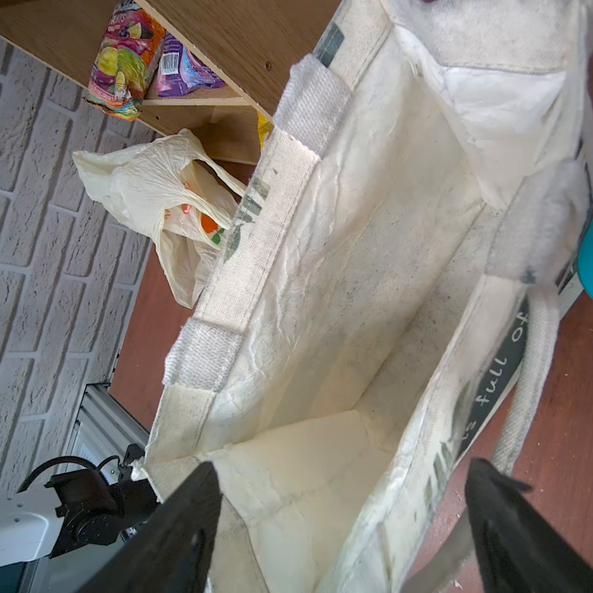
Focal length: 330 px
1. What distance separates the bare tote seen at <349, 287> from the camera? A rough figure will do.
The depth of the bare tote seen at <349, 287> is 28 cm.
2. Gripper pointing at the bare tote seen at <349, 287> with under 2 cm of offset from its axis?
no
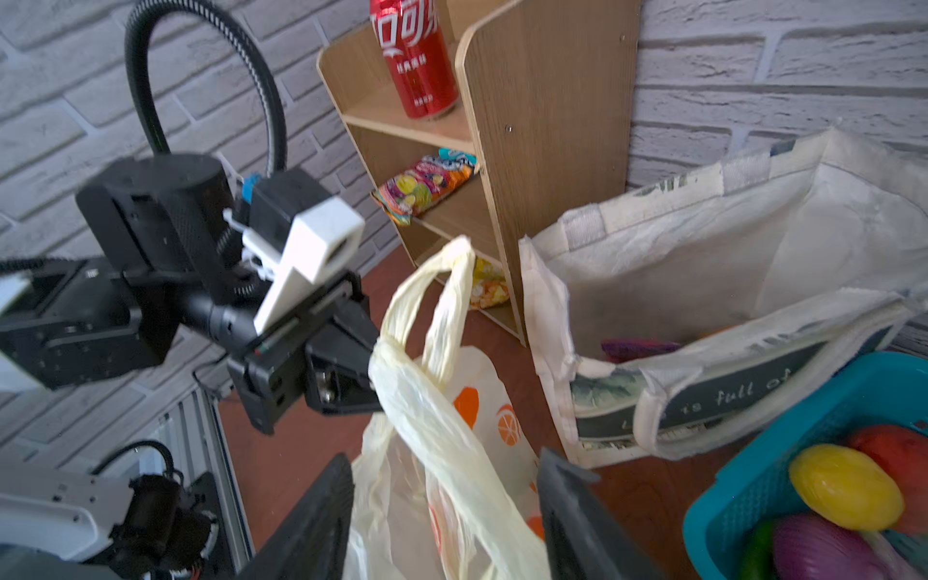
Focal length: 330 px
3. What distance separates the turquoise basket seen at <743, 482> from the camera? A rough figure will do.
The depth of the turquoise basket seen at <743, 482> is 26 cm.
